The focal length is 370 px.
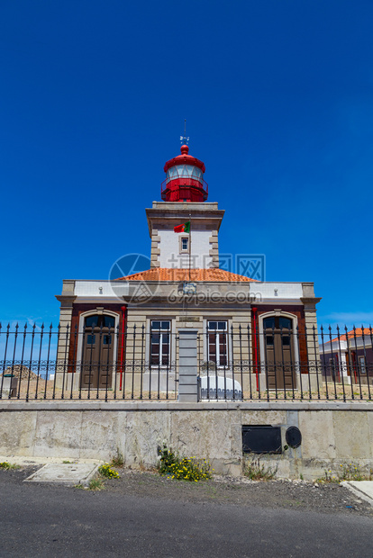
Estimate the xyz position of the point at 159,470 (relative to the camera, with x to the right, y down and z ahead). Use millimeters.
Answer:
(-525, 3660, 7117)

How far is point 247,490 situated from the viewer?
6465 millimetres

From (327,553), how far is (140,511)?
2.42 m

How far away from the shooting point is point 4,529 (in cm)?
435

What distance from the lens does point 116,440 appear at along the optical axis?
735 cm

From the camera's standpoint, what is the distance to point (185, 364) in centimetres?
802

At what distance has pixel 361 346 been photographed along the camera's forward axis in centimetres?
2916

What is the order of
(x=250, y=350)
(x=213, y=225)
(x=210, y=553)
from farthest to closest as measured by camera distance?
1. (x=213, y=225)
2. (x=250, y=350)
3. (x=210, y=553)

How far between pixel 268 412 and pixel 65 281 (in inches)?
472

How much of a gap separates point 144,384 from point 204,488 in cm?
870

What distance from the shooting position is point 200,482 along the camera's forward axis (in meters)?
6.74

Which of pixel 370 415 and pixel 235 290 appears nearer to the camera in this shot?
pixel 370 415

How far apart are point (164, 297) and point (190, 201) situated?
1064 centimetres

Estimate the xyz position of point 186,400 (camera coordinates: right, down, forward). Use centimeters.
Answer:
(-1, 256, 782)

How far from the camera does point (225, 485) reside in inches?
263

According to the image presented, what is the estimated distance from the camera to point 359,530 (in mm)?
4918

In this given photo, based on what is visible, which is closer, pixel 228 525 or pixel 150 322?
pixel 228 525

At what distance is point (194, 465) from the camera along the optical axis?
7.20 m

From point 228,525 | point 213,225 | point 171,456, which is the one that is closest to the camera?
point 228,525

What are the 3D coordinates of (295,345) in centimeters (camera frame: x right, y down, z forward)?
(479, 292, 1642)

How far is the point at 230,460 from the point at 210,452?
418 mm

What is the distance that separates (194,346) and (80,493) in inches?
138

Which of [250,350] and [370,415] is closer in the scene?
[370,415]
